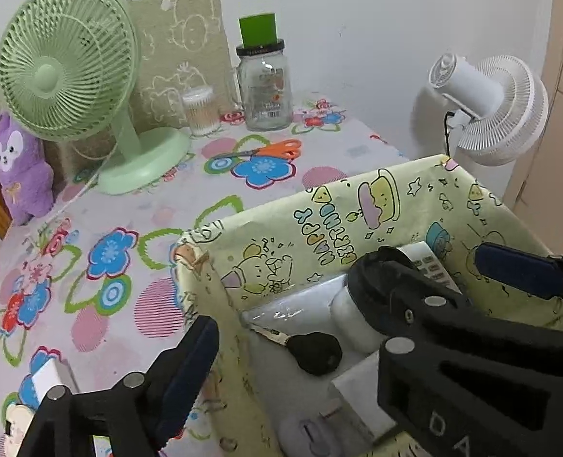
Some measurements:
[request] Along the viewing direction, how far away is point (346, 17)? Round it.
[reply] 48 cm
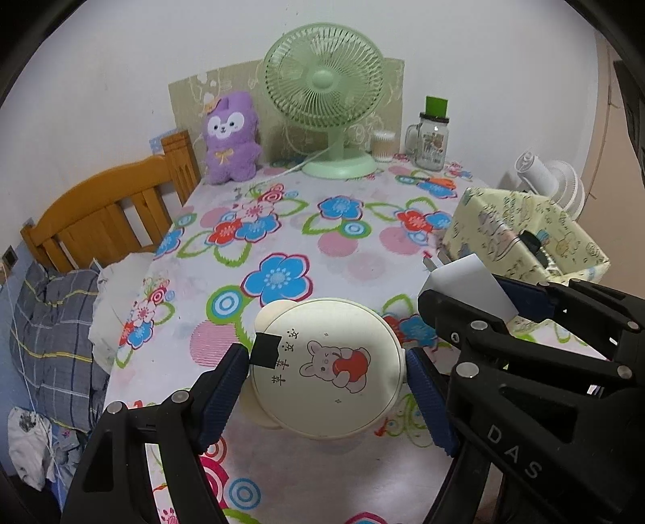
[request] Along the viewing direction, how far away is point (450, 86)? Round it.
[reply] 46 cm
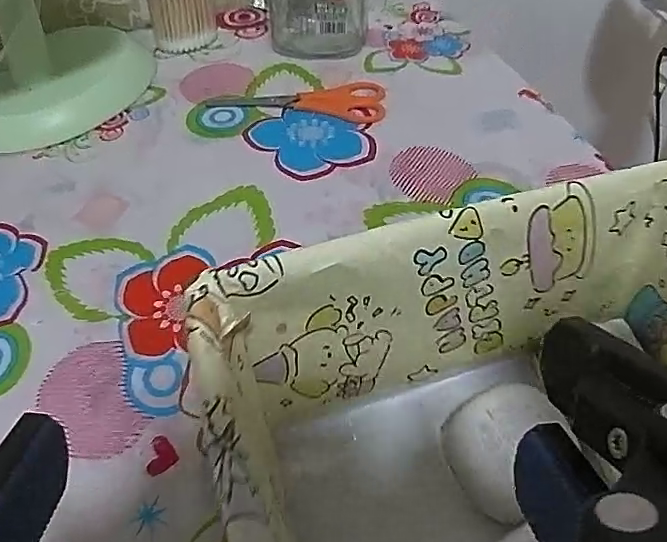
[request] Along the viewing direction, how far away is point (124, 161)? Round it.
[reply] 38 cm
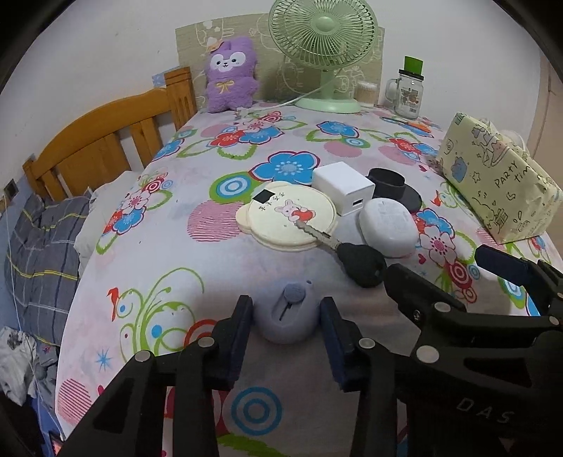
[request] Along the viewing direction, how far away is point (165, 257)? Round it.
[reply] 16 cm
